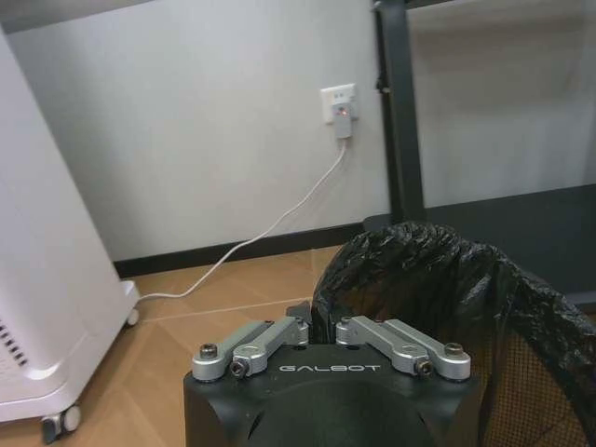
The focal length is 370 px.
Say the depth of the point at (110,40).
0.835 meters

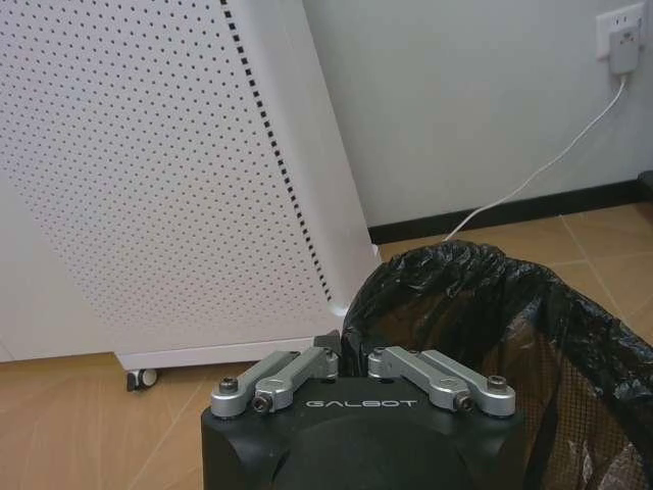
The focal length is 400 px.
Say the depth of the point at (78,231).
0.711 meters

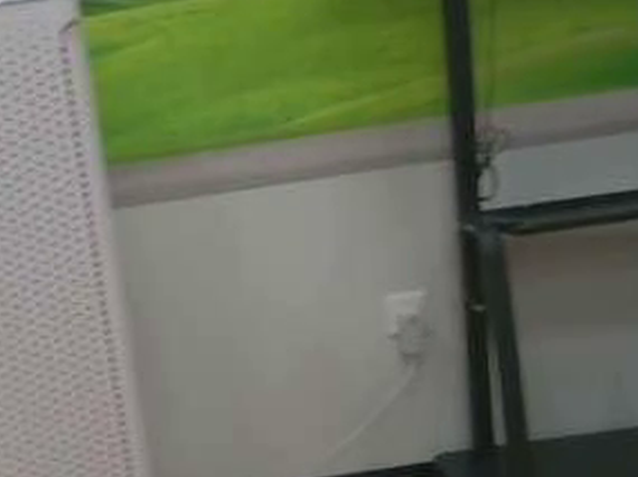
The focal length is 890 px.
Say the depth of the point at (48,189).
1.156 meters

